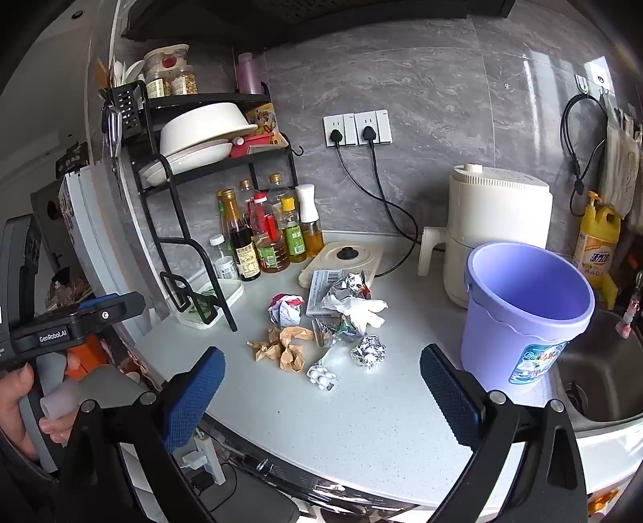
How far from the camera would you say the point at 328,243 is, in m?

0.726m

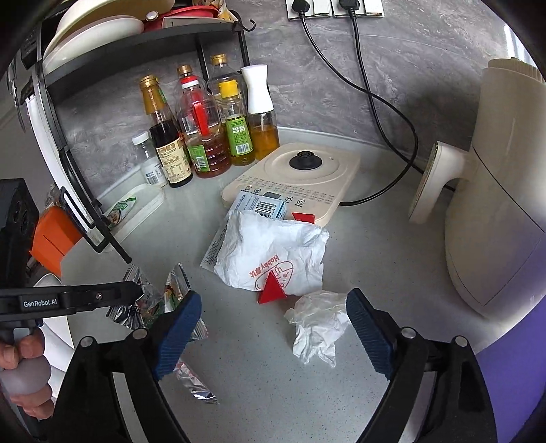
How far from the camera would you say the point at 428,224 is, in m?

0.248m

